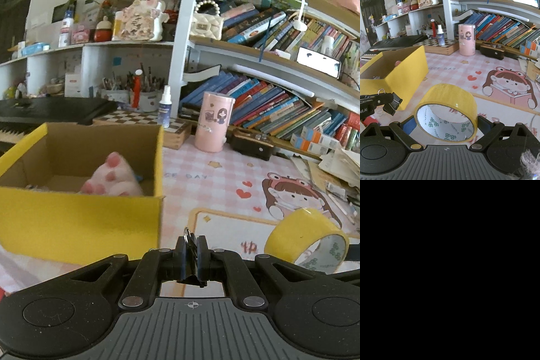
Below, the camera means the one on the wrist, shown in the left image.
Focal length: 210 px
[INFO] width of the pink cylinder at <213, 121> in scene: 80 millimeters
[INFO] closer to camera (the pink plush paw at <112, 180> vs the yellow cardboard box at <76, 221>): The yellow cardboard box
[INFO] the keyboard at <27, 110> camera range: 589 millimeters
